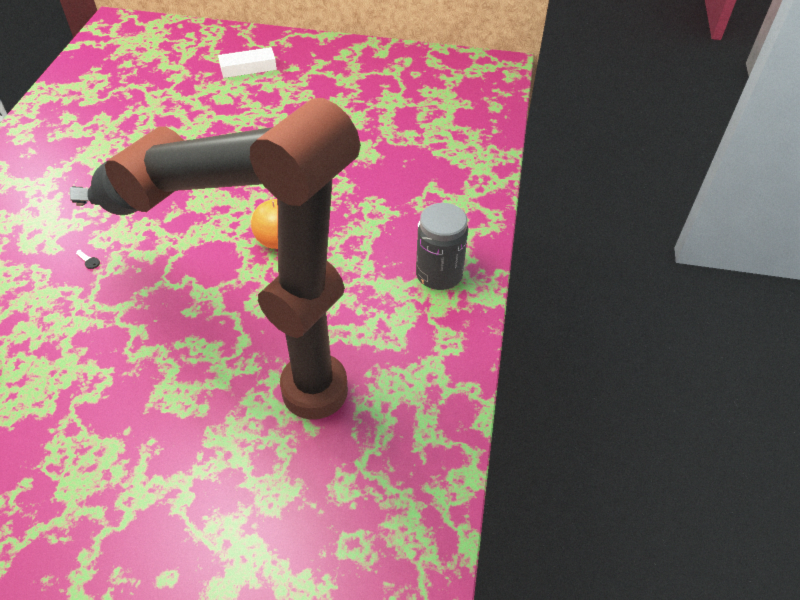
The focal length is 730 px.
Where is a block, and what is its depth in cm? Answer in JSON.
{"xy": [247, 62], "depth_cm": 139.2}
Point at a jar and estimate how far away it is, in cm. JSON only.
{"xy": [441, 246], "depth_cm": 99.0}
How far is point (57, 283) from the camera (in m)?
1.065
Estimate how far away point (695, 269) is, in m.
2.235
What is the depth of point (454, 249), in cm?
99.9
